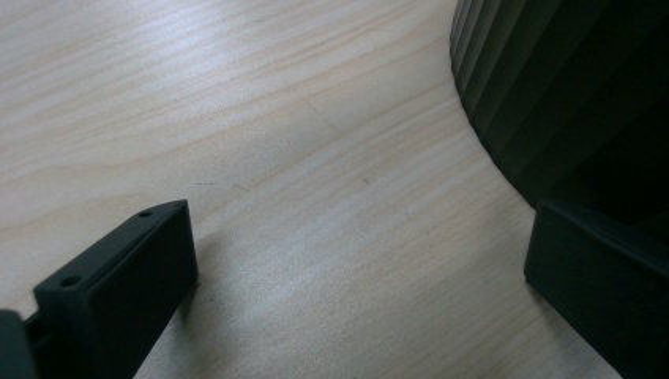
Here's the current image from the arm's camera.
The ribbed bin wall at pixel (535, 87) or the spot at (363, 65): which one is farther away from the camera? The spot at (363, 65).
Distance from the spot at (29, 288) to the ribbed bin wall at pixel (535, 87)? 14.5 centimetres.
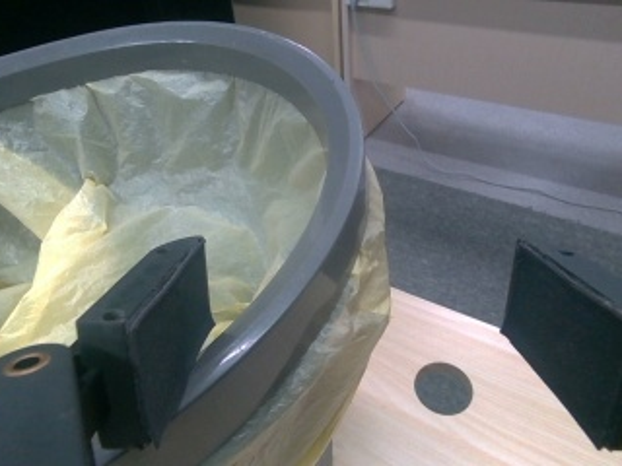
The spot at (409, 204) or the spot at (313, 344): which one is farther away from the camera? The spot at (409, 204).
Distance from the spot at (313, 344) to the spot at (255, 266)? 11.6 centimetres.
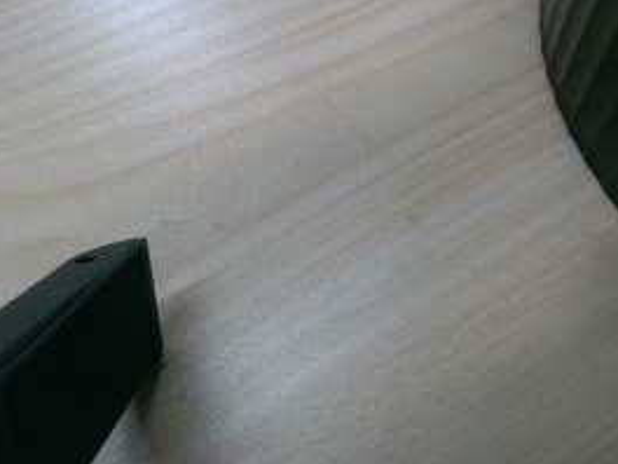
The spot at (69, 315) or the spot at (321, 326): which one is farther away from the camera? The spot at (321, 326).
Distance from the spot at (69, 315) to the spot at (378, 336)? 5.4 centimetres.
